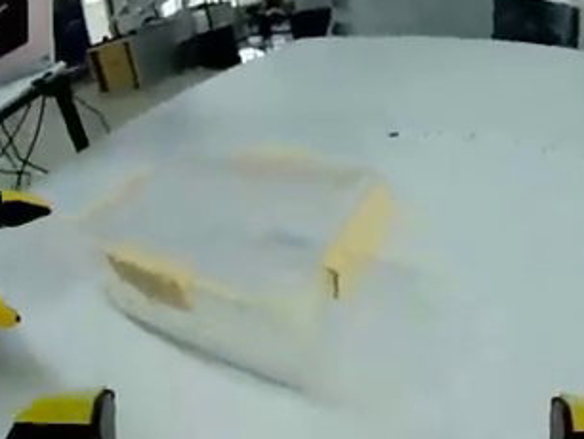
depth of pixel [39, 48]
In cm, please. Say it as you would aloud.
fifty-five centimetres
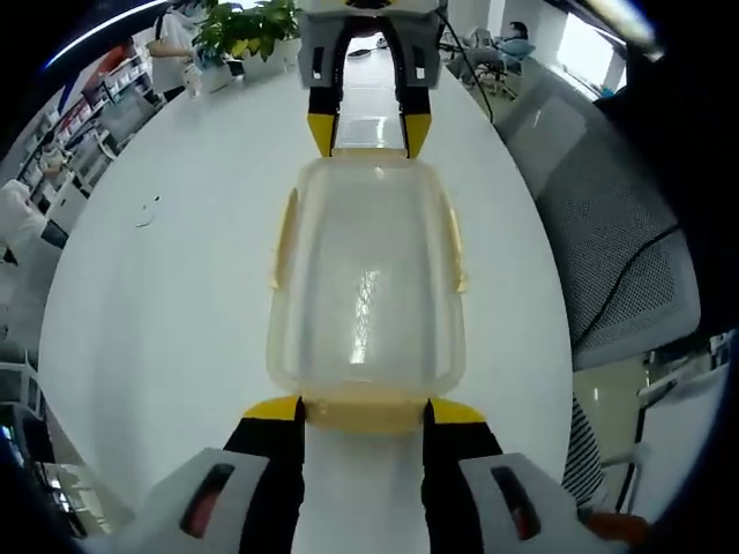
depth of pixel [508, 373]
In cm, please. Say it as you would aloud.
eighteen centimetres
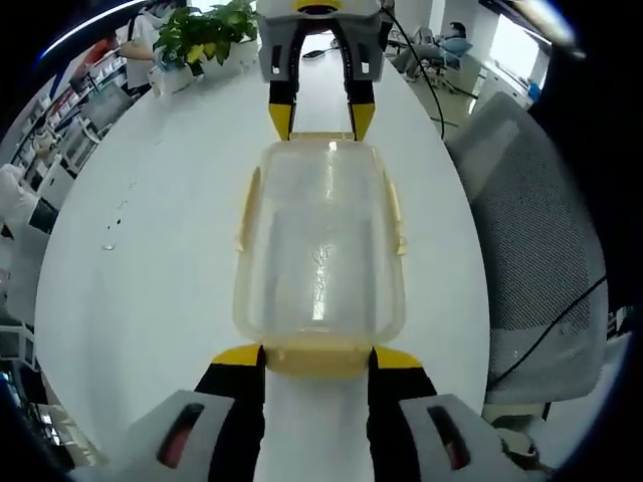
depth of pixel [163, 351]
In cm, please. Say it as you would aloud.
eighteen centimetres
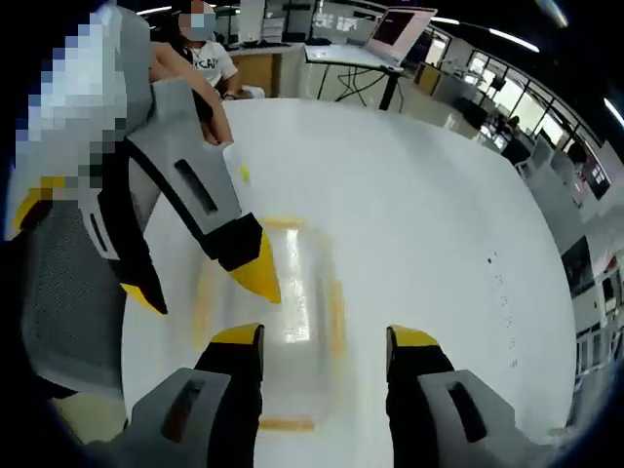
depth of pixel [357, 361]
In cm, please. Say it as you would aloud.
nineteen centimetres
